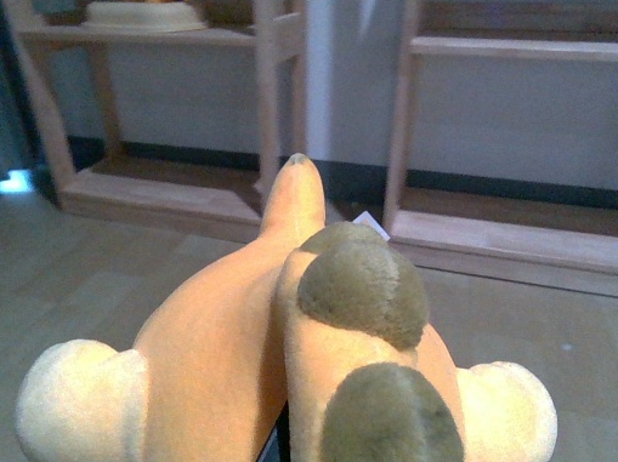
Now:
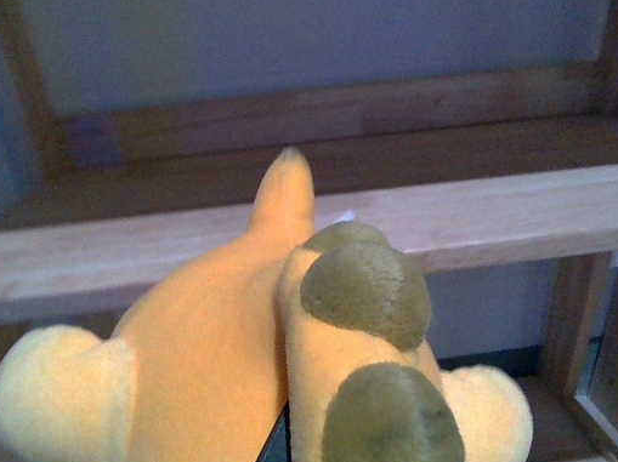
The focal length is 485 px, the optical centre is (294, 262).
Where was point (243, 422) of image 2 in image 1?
moved
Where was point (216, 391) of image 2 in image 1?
moved
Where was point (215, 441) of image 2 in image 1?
moved
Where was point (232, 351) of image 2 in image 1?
moved
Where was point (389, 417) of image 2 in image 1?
on the gripper
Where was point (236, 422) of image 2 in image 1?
moved
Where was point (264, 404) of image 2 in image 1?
moved
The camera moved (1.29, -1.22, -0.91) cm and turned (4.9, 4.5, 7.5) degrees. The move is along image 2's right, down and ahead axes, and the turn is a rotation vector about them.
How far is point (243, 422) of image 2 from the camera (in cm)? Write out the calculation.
In image 1: it moved, so can't triangulate
Estimated depth ~ 9.7 cm
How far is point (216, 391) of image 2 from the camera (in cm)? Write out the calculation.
In image 1: it moved, so can't triangulate
Estimated depth ~ 10.7 cm
